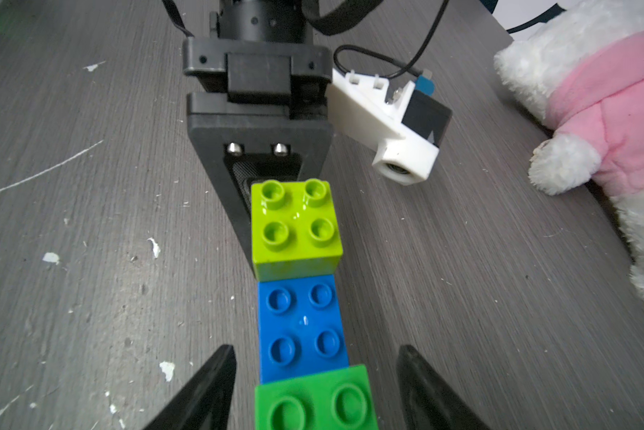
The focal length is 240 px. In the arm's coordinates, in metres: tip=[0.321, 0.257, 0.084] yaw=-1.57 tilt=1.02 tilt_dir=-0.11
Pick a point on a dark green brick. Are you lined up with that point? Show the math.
Dark green brick: at (314, 404)
Where the gripper would land if it went straight down: (325, 356)
Gap right in the picture ≈ -0.007 m
Gap up in the picture ≈ -0.013 m
Picture right, in the arm's axes = (cos(yaw), sin(yaw)) = (cos(-1.57), sin(-1.57)) = (0.001, -1.000)
Picture up, in the arm's axes = (-sin(yaw), cos(yaw)) = (1.000, 0.001)
Move = gap right * picture right + gap up * picture up = -0.007 * (0.001, -1.000) + (-0.013) * (1.000, 0.001) = (-0.013, 0.007) m
New position = tip + move = (0.321, 0.257) + (-0.013, 0.007) = (0.308, 0.264) m
Length of the move = sqrt((-0.013)^2 + 0.007^2) = 0.015 m
Lined up (within 0.02 m)? 0.015 < 0.02, so yes
